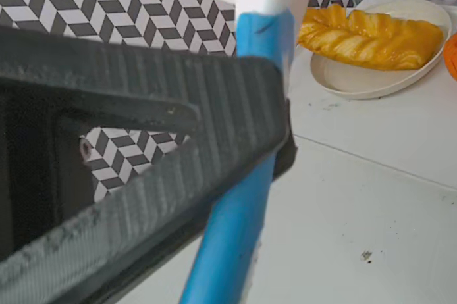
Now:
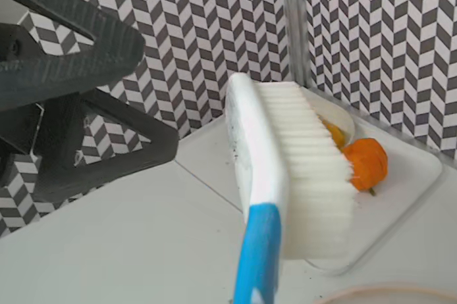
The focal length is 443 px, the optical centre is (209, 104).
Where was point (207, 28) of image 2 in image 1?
out of view
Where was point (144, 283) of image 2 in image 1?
[259, 260]
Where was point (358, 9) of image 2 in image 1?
out of view
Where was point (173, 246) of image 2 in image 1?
[279, 211]
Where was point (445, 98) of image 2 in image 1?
out of view
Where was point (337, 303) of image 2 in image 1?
out of view
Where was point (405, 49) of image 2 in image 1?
out of view
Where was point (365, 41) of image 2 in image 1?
out of view
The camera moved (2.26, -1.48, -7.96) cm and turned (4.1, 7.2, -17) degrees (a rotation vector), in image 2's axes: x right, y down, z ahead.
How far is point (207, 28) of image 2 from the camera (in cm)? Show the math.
Match in image 1: out of view, so can't triangulate
Estimated depth ≈ 79.5 cm
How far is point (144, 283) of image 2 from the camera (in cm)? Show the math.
Match in image 1: (259, 260)
Lens distortion: small, but non-square pixels can throw off triangulation
Estimated depth ≈ 54.4 cm
